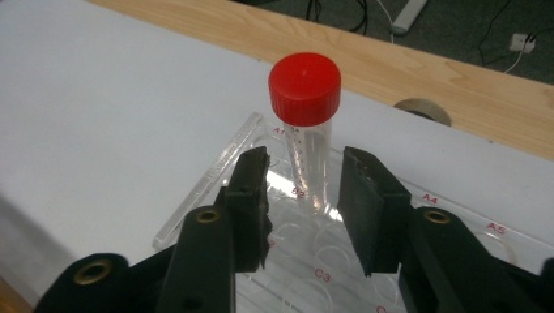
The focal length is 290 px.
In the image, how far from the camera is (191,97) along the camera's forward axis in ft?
0.845

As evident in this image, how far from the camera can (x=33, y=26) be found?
34.9 centimetres

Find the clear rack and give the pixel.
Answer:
(216, 174)

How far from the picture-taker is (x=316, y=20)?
51.29 inches

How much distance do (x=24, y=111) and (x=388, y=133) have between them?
0.335m

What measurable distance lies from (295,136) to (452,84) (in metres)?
0.235

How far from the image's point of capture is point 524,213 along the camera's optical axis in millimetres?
176

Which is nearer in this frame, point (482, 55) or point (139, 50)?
point (139, 50)

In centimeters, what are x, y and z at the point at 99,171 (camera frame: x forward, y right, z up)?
(22.6, -14.2, -1.2)

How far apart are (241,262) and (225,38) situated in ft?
0.998

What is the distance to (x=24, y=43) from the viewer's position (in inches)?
13.03

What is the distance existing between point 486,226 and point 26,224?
317 millimetres

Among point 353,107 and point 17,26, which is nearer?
point 353,107

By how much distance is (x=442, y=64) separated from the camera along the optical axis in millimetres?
271

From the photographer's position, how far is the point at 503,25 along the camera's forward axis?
44.96 inches

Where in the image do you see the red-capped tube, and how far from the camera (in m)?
[307,124], 0.083 m

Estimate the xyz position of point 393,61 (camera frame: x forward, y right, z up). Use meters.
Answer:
(0.280, 0.116, 0.094)

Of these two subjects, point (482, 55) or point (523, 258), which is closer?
point (523, 258)

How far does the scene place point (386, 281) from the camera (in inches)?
6.35
